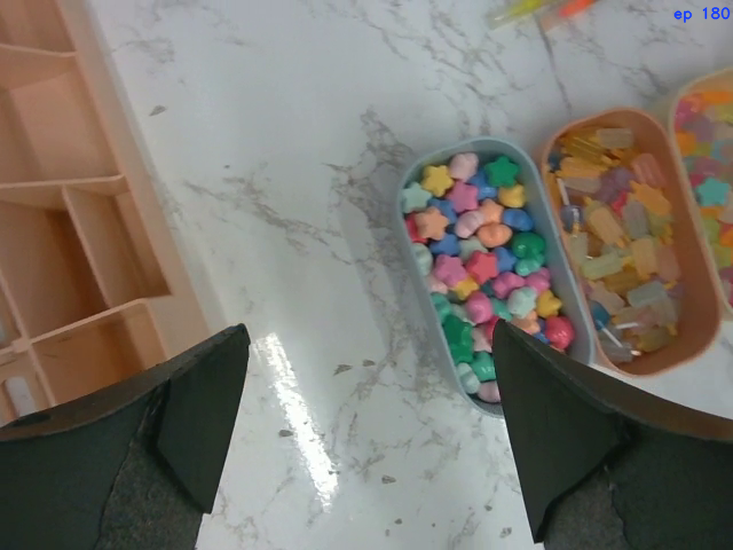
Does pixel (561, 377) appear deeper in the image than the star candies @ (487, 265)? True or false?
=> false
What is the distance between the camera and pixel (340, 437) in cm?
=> ~33.5 centimetres
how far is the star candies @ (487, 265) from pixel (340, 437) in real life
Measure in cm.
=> ~16.6 centimetres
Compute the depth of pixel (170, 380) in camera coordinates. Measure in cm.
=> ~9.4 centimetres
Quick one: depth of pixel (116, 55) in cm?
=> ~31.5 centimetres
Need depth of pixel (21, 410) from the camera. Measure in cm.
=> ~30.7 centimetres
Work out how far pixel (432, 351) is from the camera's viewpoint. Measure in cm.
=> ~34.2 centimetres
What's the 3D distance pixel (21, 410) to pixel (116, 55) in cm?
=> ~25.7 centimetres
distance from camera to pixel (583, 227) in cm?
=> ~33.4 centimetres
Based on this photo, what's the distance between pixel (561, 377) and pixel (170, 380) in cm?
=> ~8.2 centimetres
